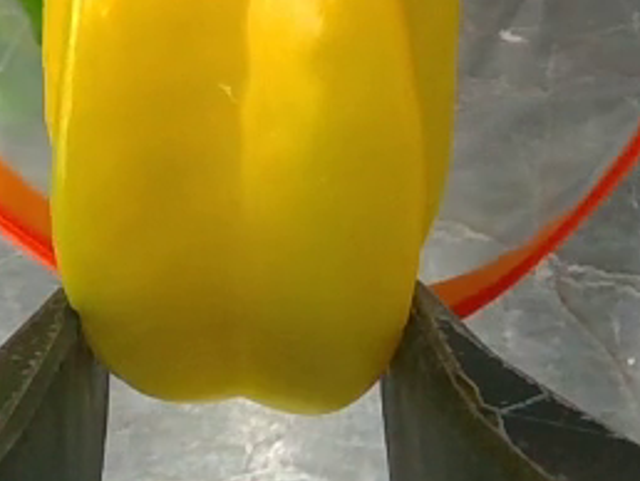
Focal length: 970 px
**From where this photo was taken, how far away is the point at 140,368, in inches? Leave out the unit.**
5.0

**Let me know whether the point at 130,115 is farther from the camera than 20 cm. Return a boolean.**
False

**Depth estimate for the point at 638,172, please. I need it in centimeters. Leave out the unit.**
21.7

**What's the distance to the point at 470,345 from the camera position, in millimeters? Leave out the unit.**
115

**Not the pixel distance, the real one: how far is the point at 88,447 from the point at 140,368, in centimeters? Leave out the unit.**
1.3

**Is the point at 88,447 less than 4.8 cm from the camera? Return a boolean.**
False

